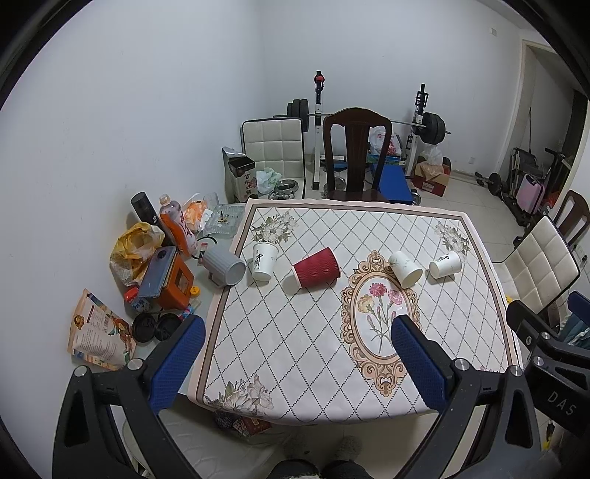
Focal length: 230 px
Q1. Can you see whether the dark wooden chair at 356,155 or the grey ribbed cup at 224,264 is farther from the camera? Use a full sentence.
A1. Seen from the camera, of the dark wooden chair at 356,155 and the grey ribbed cup at 224,264 the further one is the dark wooden chair.

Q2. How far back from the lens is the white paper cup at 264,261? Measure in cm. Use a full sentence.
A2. The white paper cup at 264,261 sits 58.6 cm from the camera.

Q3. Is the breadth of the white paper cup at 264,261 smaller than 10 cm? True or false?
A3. True.

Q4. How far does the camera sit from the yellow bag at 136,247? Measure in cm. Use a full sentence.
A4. Seen from the camera, the yellow bag at 136,247 lies at a depth of 50.2 cm.

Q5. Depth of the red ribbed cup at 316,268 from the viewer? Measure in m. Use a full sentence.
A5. In this image, the depth of the red ribbed cup at 316,268 is roughly 0.549 m.

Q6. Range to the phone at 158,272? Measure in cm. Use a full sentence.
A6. The camera sees the phone at 158,272 at a depth of 49.1 cm.

